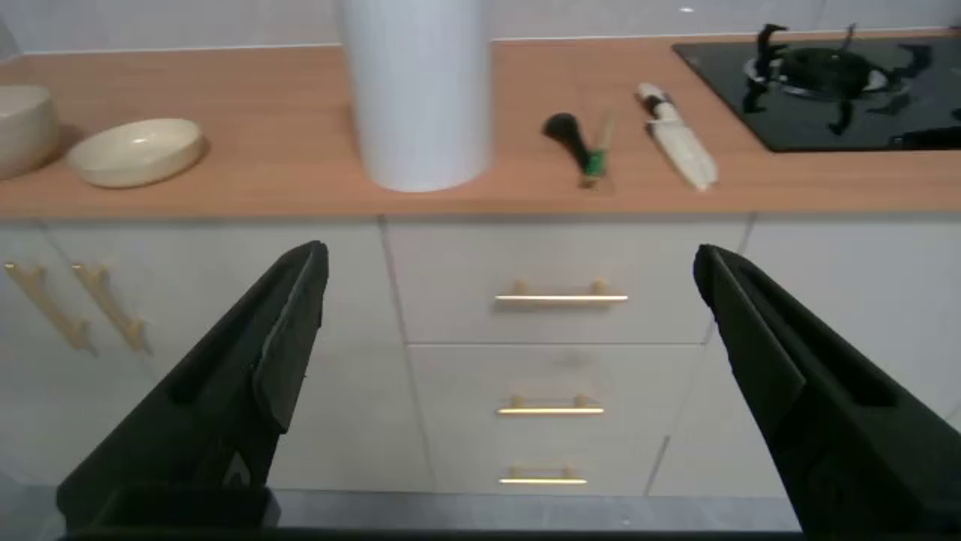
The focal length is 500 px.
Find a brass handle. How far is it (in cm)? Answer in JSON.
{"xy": [128, 325], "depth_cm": 64.1}
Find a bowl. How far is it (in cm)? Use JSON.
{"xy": [27, 114], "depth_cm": 53.7}
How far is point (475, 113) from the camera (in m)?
0.478
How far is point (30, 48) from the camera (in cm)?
97.1
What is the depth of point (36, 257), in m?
0.584
